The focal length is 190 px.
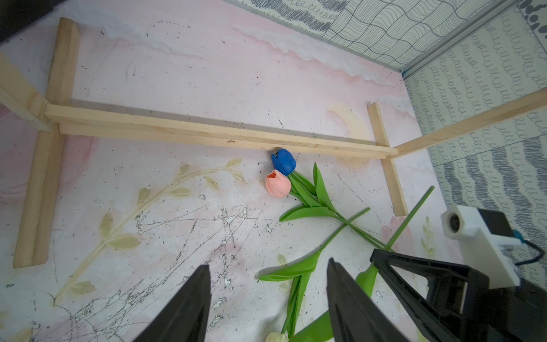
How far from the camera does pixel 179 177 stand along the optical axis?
0.27 m

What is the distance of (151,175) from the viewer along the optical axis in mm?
253

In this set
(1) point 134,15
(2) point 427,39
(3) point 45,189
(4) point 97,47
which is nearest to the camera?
(3) point 45,189

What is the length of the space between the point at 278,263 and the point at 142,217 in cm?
19.6

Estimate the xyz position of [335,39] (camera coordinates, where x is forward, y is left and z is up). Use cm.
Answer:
(56.3, -19.3, 34.8)

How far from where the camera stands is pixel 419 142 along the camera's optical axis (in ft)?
1.33

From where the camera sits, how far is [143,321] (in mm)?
210

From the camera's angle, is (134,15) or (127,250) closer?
(127,250)

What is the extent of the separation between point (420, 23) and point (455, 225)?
59.3 cm

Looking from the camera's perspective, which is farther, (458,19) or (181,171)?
(458,19)

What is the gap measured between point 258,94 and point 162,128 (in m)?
0.20

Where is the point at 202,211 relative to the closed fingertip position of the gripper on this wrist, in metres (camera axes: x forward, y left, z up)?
(0.172, 0.094, -0.008)

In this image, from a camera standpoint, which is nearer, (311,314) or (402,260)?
(402,260)

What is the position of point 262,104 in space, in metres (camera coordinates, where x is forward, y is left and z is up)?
(0.367, 0.014, 0.111)

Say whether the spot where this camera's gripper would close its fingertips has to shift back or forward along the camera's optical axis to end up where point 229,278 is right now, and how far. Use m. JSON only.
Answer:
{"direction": "forward", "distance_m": 0.163}

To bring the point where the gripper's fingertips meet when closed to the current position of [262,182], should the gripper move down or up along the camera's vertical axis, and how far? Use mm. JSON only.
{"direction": "up", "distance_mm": 25}

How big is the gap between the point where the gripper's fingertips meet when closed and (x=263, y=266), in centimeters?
20.6

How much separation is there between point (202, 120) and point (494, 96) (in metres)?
0.77

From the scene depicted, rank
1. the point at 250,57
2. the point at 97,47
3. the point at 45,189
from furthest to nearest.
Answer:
the point at 250,57, the point at 97,47, the point at 45,189

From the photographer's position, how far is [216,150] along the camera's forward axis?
302 mm

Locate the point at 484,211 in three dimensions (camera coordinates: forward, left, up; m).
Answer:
(0.211, -0.237, -0.047)

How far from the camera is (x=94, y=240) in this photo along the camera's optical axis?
21.1 cm

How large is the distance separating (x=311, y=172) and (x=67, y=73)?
1.226 ft

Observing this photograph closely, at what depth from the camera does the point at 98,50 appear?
26.7cm

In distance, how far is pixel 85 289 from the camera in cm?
19.7

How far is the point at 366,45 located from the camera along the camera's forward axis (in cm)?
59.7

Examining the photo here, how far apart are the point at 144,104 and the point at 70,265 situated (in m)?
0.20
